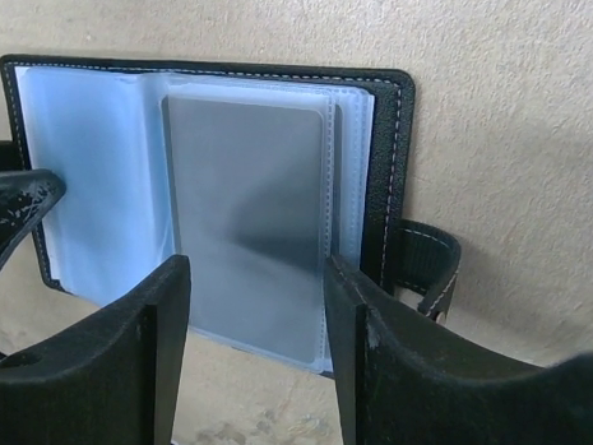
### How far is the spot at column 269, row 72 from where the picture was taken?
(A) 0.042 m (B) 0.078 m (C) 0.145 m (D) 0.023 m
C

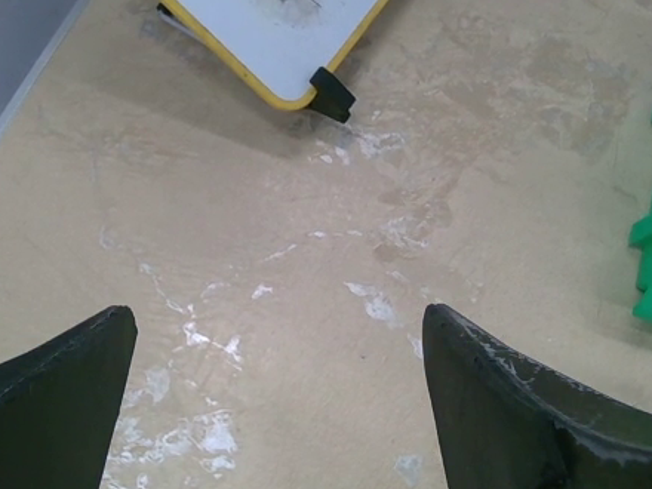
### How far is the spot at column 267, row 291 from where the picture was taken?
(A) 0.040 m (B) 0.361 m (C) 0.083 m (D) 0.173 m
B

